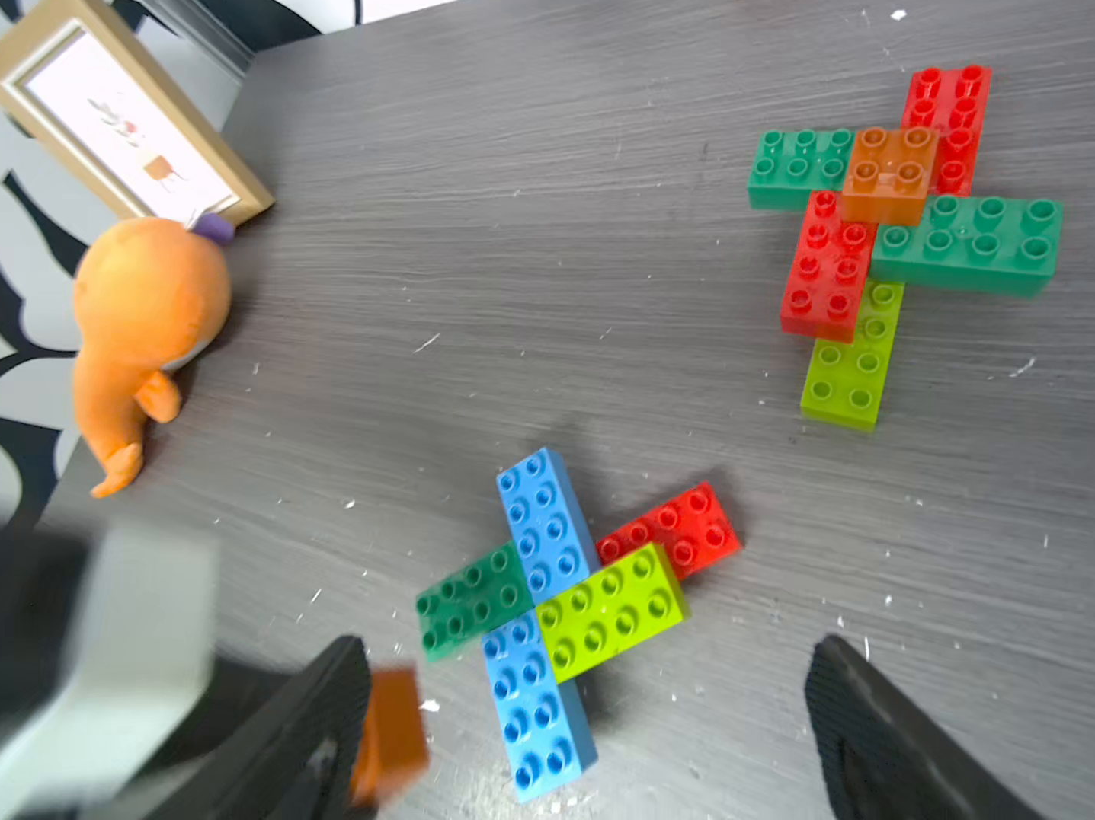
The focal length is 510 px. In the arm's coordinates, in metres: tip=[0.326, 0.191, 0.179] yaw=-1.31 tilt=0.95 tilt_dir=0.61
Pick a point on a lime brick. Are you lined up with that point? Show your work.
Lime brick: at (625, 602)
Spot straight below the gripper: (755, 628)
Offset right in the picture ≈ -0.048 m
Offset up in the picture ≈ 0.010 m
Picture right, in the arm's axes = (cos(yaw), sin(yaw)) = (cos(-1.31), sin(-1.31)) = (0.258, -0.966)
Picture up, in the arm's axes = (-sin(yaw), cos(yaw)) = (0.966, 0.258)
Move = offset right × picture right + offset up × picture up = -0.048 × (0.258, -0.966) + 0.010 × (0.966, 0.258) = (-0.003, 0.049) m
New position = tip + move = (0.326, 0.191) + (-0.003, 0.049) = (0.323, 0.240) m
Distance to move = √((-0.003)² + 0.049²) = 0.049 m
Lined up (within 0.02 m)? 0.049 ≥ 0.02, so no
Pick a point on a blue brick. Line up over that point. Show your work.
Blue brick: at (539, 707)
Spot straight below the gripper: (755, 628)
Offset right in the picture ≈ -0.087 m
Offset up in the picture ≈ -0.030 m
Picture right, in the arm's axes = (cos(yaw), sin(yaw)) = (cos(-1.31), sin(-1.31)) = (0.258, -0.966)
Picture up, in the arm's axes = (-sin(yaw), cos(yaw)) = (0.966, 0.258)
Move = offset right × picture right + offset up × picture up = -0.087 × (0.258, -0.966) + (-0.030) × (0.966, 0.258) = (-0.051, 0.076) m
New position = tip + move = (0.326, 0.191) + (-0.051, 0.076) = (0.275, 0.267) m
Distance to move = √((-0.051)² + 0.076²) = 0.092 m
Lined up before the move (within 0.02 m)? 0.092 ≥ 0.02, so no
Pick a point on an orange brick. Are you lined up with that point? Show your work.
Orange brick: at (885, 189)
Spot straight below the gripper: (755, 628)
Offset right in the picture ≈ 0.081 m
Offset up in the picture ≈ 0.161 m
Picture right, in the arm's axes = (cos(yaw), sin(yaw)) = (cos(-1.31), sin(-1.31)) = (0.258, -0.966)
Picture up, in the arm's axes = (-sin(yaw), cos(yaw)) = (0.966, 0.258)
Move = offset right × picture right + offset up × picture up = 0.081 × (0.258, -0.966) + 0.161 × (0.966, 0.258) = (0.176, -0.037) m
New position = tip + move = (0.326, 0.191) + (0.176, -0.037) = (0.502, 0.154) m
Distance to move = √(0.176² + (-0.037)²) = 0.180 m
Lined up (within 0.02 m)? 0.180 ≥ 0.02, so no
